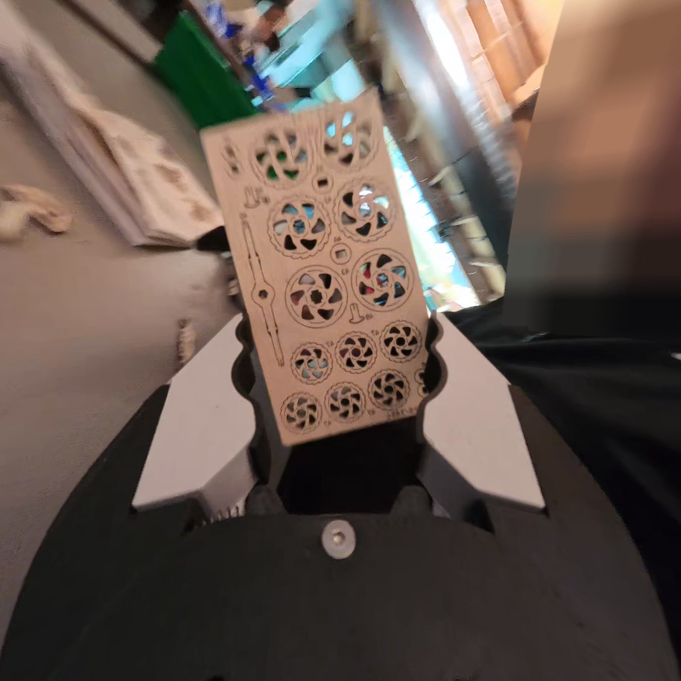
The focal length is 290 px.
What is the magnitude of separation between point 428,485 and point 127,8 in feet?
10.19

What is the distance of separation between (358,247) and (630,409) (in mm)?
244

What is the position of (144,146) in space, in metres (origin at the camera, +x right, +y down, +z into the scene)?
(-0.226, -0.224, 0.330)

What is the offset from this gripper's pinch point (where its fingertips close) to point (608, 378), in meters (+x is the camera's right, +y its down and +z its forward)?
(0.220, 0.047, 0.083)

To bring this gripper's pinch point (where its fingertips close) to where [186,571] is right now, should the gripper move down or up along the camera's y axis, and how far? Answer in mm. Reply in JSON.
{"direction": "down", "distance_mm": 52}

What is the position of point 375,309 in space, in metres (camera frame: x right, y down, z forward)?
(0.016, -0.014, 0.132)

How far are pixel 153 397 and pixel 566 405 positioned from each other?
0.935ft

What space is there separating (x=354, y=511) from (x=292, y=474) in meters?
0.07

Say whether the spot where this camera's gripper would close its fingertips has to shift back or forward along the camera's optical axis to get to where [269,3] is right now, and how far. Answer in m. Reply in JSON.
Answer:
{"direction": "forward", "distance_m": 2.617}

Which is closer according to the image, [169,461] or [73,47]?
[169,461]

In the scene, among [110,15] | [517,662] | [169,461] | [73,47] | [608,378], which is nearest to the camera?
[517,662]

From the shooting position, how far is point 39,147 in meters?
0.21

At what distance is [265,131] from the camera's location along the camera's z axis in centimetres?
12.7

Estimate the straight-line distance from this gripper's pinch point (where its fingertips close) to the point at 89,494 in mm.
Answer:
116

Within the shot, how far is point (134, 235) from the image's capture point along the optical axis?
0.24 m

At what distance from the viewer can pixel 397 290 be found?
132 millimetres

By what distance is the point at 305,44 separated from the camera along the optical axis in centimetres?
475.1

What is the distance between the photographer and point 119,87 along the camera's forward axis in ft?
1.23

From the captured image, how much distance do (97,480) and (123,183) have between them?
0.28 metres

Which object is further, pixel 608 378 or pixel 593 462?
pixel 608 378

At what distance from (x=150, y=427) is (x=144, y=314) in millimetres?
177

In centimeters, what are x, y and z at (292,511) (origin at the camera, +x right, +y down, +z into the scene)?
(-4.0, 14.3, 23.9)

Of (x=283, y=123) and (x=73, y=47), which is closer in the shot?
(x=283, y=123)

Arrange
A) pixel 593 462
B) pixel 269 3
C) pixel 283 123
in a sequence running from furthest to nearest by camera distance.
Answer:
pixel 269 3
pixel 593 462
pixel 283 123

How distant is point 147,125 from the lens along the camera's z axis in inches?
15.04

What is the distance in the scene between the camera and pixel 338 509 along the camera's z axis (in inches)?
9.31

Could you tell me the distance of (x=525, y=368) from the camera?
0.896 feet
